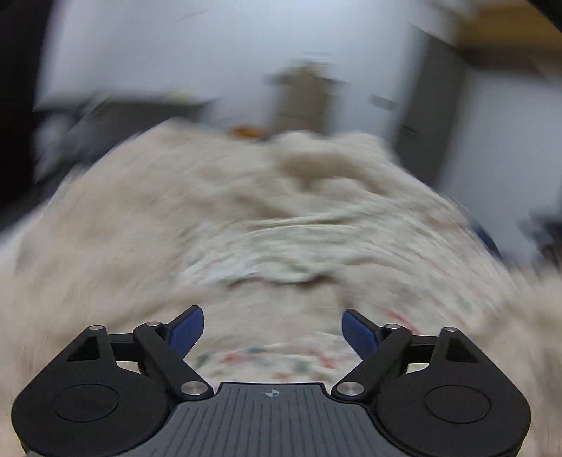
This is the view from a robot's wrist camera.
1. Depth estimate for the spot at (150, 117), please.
1634 mm
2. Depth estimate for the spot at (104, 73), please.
1477 mm
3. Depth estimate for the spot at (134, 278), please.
380 mm
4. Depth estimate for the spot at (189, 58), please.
1528 mm
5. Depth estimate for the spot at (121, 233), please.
446 mm
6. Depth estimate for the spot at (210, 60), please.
1553 mm
